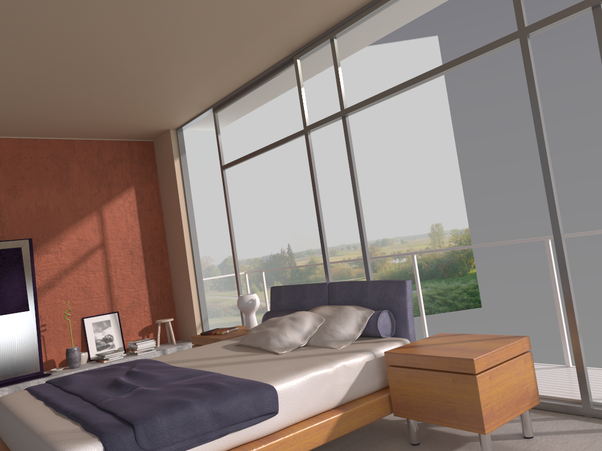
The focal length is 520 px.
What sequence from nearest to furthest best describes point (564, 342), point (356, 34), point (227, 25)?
point (564, 342), point (227, 25), point (356, 34)

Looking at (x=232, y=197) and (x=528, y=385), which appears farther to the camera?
(x=232, y=197)

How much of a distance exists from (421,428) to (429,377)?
25.9 inches

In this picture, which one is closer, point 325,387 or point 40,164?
point 325,387

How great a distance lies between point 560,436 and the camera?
293cm

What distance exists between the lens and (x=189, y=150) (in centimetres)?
2426

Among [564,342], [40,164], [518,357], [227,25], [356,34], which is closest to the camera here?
[518,357]

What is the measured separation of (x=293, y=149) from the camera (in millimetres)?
24116

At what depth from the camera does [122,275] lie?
701cm

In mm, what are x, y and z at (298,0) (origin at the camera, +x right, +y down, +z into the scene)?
(-16, -1736, 4025)

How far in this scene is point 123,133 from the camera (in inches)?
274

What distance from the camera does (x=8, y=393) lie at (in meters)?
5.53

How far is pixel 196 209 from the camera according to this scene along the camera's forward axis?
24.1 meters

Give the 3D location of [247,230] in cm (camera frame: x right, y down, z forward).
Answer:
(-245, 23, 2398)

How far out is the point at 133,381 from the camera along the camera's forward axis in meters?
3.16

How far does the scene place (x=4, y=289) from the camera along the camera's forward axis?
5.77 metres

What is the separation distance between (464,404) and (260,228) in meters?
21.4

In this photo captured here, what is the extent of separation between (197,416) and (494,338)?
69.4 inches

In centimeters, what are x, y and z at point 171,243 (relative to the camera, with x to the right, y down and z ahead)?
(-181, 26, 732)

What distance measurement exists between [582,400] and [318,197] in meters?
2.72

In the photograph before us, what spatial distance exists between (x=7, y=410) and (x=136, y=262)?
13.5 feet

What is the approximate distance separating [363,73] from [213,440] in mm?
23407

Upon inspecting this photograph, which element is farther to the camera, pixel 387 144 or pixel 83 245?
pixel 387 144
